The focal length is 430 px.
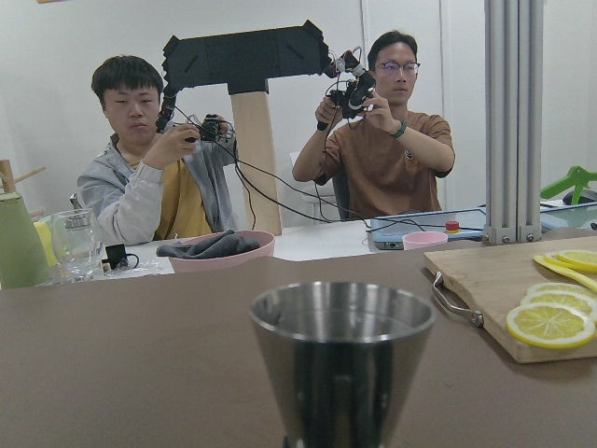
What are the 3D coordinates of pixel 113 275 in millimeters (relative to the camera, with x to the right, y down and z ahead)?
(-414, 110, 967)

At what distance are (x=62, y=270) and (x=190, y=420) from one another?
520 millimetres

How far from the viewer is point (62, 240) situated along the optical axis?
0.712 meters

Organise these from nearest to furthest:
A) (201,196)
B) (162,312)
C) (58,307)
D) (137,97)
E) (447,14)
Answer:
(162,312) < (58,307) < (137,97) < (201,196) < (447,14)

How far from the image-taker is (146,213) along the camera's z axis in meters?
1.252

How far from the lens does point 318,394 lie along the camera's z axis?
18.3cm

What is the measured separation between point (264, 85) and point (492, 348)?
95.9 centimetres

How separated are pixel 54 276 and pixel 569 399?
72.6cm

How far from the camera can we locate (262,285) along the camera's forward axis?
1.773ft

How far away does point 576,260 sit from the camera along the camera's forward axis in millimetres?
432

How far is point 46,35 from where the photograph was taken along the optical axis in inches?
89.85

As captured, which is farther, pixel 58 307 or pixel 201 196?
pixel 201 196

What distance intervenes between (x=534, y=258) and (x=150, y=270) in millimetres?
775

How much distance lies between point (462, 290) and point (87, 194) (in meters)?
1.232

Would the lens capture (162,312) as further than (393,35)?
No

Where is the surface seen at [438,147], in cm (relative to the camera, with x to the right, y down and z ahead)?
(47.3, -26.9, 146.9)

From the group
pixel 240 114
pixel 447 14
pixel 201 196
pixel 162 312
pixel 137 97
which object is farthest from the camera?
pixel 447 14

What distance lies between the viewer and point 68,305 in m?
0.538

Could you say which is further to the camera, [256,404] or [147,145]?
[147,145]

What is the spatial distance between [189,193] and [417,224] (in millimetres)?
798

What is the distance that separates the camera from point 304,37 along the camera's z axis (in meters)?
1.111

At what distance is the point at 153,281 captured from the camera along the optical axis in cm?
59.9

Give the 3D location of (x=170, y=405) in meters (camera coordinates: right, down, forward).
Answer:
(-0.094, 0.130, 0.315)
